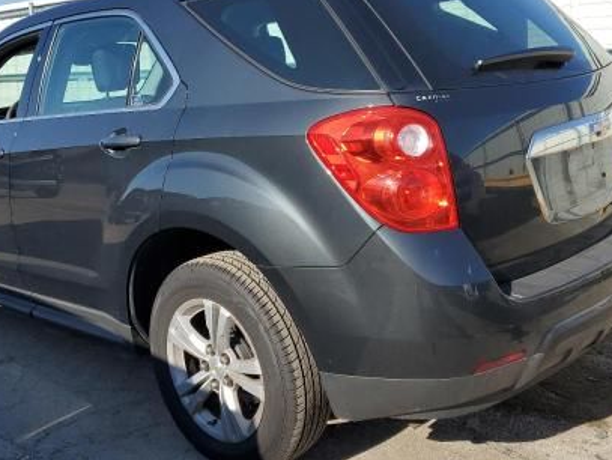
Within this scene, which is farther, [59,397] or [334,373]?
[59,397]

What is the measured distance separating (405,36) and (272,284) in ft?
3.01

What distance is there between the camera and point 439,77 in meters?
2.55

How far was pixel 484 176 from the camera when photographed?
98.4 inches

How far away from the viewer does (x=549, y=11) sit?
334cm

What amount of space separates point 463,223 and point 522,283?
0.92ft

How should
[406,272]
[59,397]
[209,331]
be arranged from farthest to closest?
1. [59,397]
2. [209,331]
3. [406,272]

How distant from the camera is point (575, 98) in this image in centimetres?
284

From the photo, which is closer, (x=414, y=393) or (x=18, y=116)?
(x=414, y=393)

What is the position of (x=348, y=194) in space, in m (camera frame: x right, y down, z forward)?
(0.13, -0.11, 2.43)

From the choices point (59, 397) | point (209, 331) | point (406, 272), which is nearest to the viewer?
point (406, 272)

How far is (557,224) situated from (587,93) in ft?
1.75

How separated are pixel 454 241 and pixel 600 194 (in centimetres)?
83

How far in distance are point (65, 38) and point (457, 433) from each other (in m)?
2.41

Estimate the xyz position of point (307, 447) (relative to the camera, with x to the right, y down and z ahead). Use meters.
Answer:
(0.00, 0.75, 2.80)

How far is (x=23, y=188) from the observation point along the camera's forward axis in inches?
142

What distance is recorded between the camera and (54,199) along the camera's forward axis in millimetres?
3433

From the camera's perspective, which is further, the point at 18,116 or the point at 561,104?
the point at 18,116

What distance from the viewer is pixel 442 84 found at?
253cm

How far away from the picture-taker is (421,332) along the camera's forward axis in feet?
7.87

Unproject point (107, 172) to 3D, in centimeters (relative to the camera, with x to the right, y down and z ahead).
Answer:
(-80, -23, 315)

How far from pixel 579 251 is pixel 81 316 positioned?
2.06 metres

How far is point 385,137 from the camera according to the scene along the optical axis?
2.42 metres
